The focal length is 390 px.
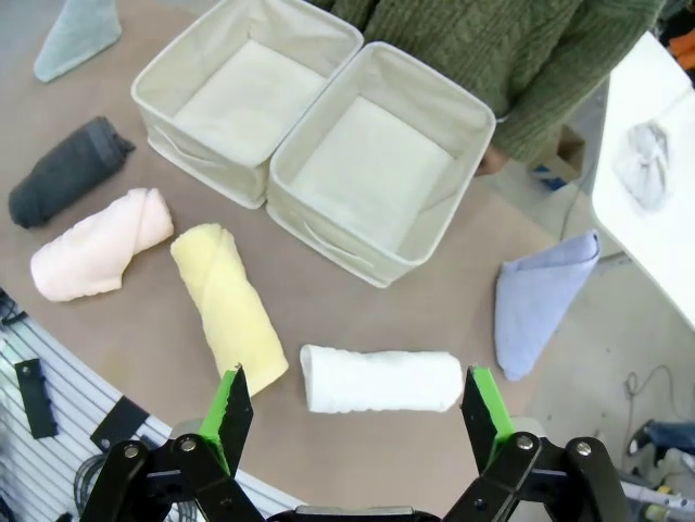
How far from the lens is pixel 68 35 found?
46.5 centimetres

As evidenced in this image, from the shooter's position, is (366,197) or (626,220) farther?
(626,220)

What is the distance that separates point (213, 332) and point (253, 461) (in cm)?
19.7

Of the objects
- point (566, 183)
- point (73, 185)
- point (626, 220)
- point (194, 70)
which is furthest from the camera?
point (566, 183)

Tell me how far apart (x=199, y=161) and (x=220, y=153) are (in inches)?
3.10

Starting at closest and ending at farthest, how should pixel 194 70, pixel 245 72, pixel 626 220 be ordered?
pixel 194 70 → pixel 245 72 → pixel 626 220

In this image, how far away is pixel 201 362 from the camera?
0.509 meters

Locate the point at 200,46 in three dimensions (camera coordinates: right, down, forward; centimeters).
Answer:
(-21.9, -33.3, 49.0)

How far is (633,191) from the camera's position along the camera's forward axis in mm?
773

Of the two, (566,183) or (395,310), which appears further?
(566,183)

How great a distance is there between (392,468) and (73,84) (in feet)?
2.762

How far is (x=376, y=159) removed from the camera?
24.31 inches

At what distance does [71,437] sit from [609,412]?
230.2 centimetres

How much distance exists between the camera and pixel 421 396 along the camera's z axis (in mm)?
496

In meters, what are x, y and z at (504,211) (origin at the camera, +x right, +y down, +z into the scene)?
(0.277, -0.106, 0.661)

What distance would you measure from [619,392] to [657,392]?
0.454m

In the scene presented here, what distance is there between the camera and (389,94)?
0.591m

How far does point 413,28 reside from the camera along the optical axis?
1.764ft

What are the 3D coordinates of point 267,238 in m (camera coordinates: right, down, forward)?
(-0.116, -0.047, 0.560)

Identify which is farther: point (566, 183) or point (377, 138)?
point (566, 183)

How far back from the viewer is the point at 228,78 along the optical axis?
1.919 ft

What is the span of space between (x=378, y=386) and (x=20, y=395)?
26.42 inches

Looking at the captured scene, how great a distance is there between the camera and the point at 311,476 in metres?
0.512
